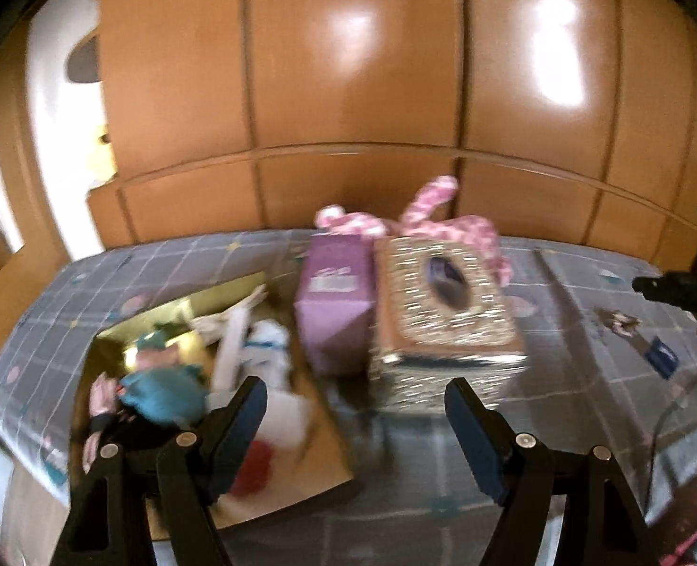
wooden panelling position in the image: (357, 90)
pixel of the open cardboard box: (281, 450)
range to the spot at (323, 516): 17.2 cm
